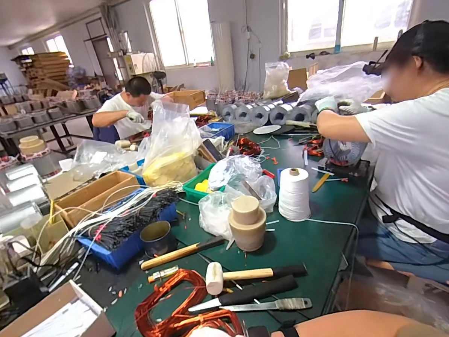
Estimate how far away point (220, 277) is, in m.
0.568
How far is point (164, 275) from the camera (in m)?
0.644
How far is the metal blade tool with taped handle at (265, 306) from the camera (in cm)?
52.6
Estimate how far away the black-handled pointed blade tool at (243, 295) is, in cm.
55.3
